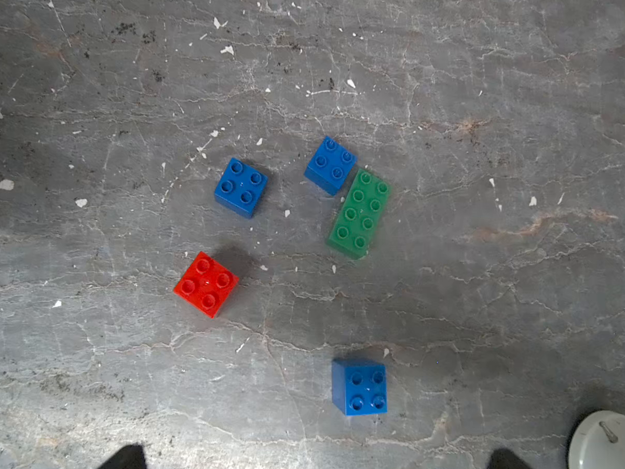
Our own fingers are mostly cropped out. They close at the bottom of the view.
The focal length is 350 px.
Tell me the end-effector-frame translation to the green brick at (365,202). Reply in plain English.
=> Estimate: 3.4 cm to the right, 0.1 cm up and 21.9 cm forward.
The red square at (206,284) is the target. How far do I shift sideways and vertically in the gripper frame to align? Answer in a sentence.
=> To center the red square at (206,284) on the tool axis, the gripper moves 8.0 cm to the left and 3.0 cm down.
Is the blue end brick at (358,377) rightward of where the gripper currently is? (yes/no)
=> Yes.
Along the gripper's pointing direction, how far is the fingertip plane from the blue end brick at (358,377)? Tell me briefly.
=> 12.8 cm.
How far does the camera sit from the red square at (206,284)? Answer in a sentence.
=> It's roughly 24.0 cm from the lens.
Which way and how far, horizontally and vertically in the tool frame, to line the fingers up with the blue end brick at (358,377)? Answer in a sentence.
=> The sideways and vertical offset from the gripper's axis to the blue end brick at (358,377) is 2.5 cm to the right and 9.1 cm down.
